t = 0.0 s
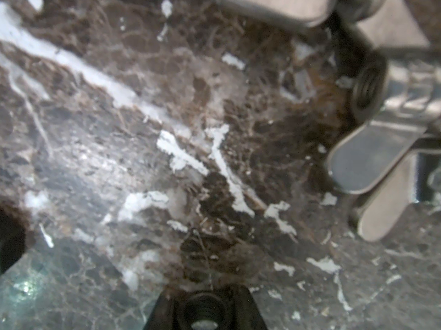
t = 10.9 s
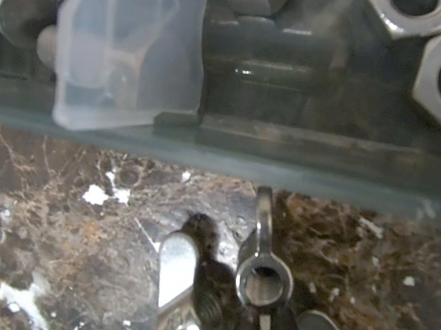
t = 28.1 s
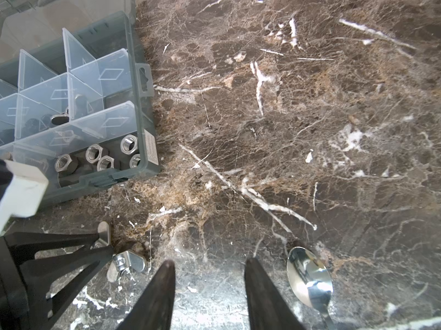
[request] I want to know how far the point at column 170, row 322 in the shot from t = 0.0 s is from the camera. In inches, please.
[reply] 3.0
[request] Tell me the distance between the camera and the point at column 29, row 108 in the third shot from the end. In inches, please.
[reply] 2.9
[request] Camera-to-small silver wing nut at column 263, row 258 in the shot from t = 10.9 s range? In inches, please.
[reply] 3.7
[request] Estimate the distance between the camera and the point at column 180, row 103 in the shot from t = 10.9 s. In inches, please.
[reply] 3.8
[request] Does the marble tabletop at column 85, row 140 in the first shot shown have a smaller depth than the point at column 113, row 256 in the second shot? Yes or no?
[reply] Yes
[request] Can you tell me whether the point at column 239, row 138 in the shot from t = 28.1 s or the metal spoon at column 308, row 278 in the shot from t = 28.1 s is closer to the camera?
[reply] metal spoon at column 308, row 278 in the shot from t = 28.1 s
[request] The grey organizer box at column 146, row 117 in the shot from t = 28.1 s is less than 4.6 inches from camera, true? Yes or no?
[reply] No
